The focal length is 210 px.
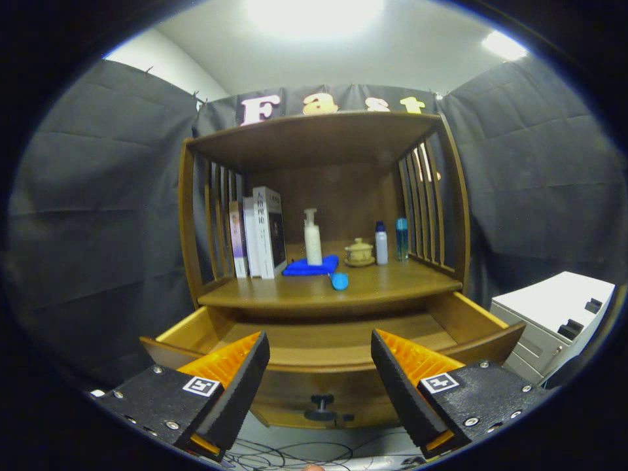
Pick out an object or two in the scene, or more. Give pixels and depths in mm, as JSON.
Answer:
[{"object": "countertop", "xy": [389, 282], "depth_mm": 406}, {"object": "blue bottle", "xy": [401, 239], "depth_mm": 583}, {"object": "top shelf", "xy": [317, 131], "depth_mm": 394}, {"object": "small lidded ceramic jar", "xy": [359, 252], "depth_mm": 568}, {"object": "blue cloth", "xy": [305, 269], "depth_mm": 551}, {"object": "white pump bottle", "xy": [313, 239], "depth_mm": 593}]

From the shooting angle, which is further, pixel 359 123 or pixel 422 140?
pixel 422 140

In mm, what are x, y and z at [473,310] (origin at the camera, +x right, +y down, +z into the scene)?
(251, 131, 247)

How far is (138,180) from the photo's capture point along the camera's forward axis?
0.702 m

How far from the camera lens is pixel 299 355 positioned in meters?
0.331

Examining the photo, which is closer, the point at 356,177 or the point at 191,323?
the point at 191,323

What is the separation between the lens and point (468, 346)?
14.0 centimetres

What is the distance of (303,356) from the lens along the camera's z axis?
0.327 metres

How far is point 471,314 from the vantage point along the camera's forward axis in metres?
0.249

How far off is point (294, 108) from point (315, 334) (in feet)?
3.810

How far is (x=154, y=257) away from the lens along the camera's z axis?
0.776m

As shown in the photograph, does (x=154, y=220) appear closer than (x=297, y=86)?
Yes

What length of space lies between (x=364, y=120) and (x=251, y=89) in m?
1.479

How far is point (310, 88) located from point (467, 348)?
4.477 feet

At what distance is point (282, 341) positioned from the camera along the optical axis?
1.266 feet

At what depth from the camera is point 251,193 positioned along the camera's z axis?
0.700 metres

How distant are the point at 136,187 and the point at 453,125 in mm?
1722

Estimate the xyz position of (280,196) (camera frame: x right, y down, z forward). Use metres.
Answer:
(-0.109, -0.148, 0.695)
